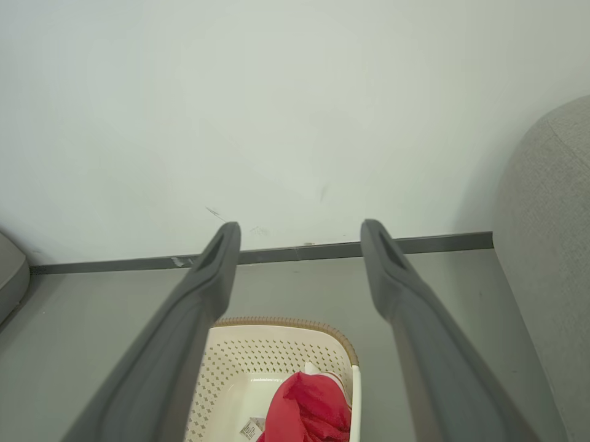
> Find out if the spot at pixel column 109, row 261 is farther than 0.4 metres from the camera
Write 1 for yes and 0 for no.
1
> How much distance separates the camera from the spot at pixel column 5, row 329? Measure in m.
roughly 0.853 metres
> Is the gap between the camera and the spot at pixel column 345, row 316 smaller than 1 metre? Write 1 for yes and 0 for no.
1
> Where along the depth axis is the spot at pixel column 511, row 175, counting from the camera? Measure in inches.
roughly 16.2 inches
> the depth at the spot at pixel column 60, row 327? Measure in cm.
roughly 80.0 centimetres
